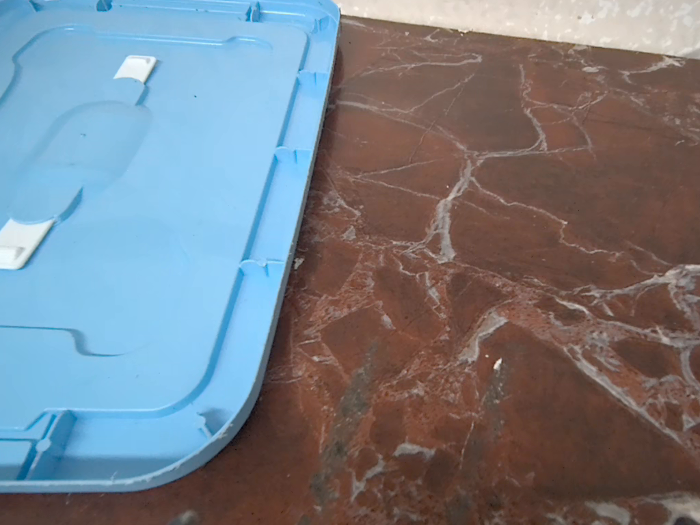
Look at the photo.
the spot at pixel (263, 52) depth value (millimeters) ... 336
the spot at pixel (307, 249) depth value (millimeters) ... 231
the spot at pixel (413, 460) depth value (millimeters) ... 166
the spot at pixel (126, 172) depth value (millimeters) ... 263
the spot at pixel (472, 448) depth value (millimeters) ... 166
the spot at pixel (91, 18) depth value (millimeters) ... 367
